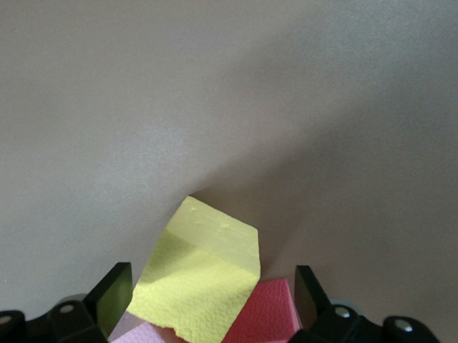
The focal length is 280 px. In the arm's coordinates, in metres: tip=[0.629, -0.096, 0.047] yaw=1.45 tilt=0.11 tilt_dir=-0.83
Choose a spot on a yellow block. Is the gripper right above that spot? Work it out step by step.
Yellow block: pixel (205, 279)
Going straight down, the gripper lands at: (213, 279)
Error right in the image ~ -0.004 m
Error up in the image ~ 0.006 m
Image right, in the arm's axes = (cos(yaw), sin(yaw)) = (cos(1.45), sin(1.45)) = (0.121, 0.993)
Image up, in the arm's axes = (-sin(yaw), cos(yaw)) = (-0.993, 0.121)
Move = error right * image right + error up * image up = -0.004 * (0.121, 0.993) + 0.006 * (-0.993, 0.121) = (-0.006, -0.003) m
Goal = tip + move = (0.629, -0.096) + (-0.006, -0.003) = (0.623, -0.099) m
Distance to move = sqrt((-0.006)**2 + (-0.003)**2) = 0.007 m
Lined up (within 0.02 m)? 0.007 < 0.02, so yes
